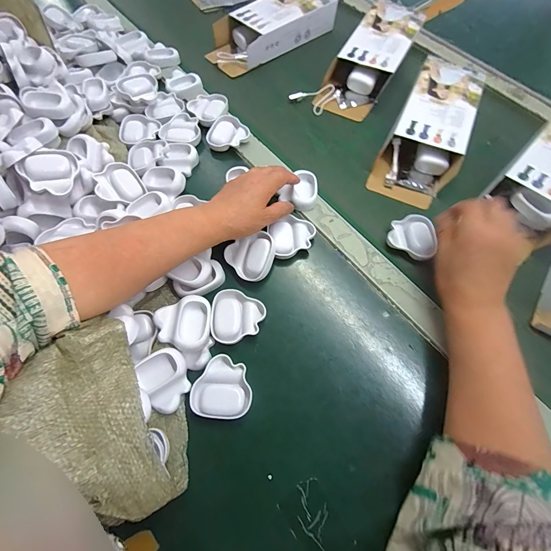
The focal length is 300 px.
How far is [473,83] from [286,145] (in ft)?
0.954

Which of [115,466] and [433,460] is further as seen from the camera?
[433,460]

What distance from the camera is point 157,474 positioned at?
258 mm

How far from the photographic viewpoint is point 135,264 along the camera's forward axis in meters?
0.306

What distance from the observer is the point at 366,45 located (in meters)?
0.497

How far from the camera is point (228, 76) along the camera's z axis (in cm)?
55.6

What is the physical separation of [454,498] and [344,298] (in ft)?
0.684

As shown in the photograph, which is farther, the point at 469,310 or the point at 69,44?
the point at 69,44

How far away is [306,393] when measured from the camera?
331 mm

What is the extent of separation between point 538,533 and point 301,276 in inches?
11.54

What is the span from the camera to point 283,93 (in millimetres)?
515

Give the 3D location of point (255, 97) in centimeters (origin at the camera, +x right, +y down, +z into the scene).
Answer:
(-3.4, -30.3, 51.5)

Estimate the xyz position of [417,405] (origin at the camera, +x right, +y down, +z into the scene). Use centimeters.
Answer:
(15.1, 13.8, 32.3)

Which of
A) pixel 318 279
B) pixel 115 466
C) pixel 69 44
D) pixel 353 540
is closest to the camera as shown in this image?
pixel 115 466

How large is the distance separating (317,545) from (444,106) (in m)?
0.554

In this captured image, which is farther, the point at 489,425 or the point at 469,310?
the point at 469,310

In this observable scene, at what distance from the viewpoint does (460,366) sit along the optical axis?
0.298m

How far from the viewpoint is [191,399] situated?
12.59 inches

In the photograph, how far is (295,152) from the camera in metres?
0.472

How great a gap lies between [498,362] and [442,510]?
5.40 inches

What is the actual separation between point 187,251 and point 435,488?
32.5cm

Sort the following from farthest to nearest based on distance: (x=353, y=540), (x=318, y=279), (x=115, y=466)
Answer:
(x=318, y=279) → (x=353, y=540) → (x=115, y=466)

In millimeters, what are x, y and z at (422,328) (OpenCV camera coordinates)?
(173, 63, 356)
